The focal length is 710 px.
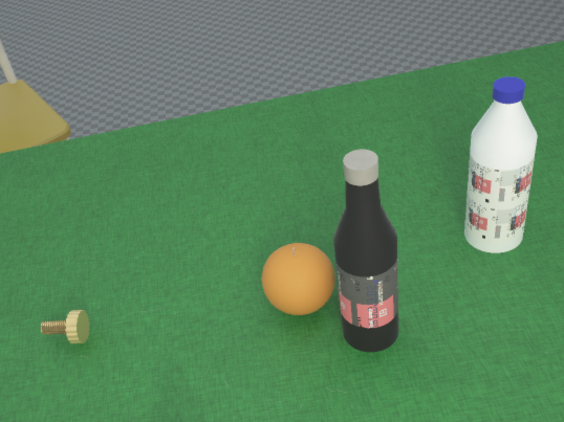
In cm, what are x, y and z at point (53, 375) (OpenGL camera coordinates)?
(-25.6, -18.5, -77.6)

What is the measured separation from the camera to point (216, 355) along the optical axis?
0.771m

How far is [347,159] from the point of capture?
0.627 m

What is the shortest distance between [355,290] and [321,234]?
0.214m

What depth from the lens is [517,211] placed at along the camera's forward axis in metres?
0.802

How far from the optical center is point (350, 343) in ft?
2.487

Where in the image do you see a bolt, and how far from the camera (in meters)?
(69, 327), 0.785 meters

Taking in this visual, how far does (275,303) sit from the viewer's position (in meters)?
0.774

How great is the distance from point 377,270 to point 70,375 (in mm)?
364

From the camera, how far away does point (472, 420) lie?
2.222 feet

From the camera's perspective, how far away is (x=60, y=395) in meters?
0.754

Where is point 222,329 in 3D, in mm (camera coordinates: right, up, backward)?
(-67, -135, -799)

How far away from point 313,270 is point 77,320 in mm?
274

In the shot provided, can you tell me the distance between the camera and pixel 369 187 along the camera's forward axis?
628mm

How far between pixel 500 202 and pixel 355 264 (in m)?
0.215
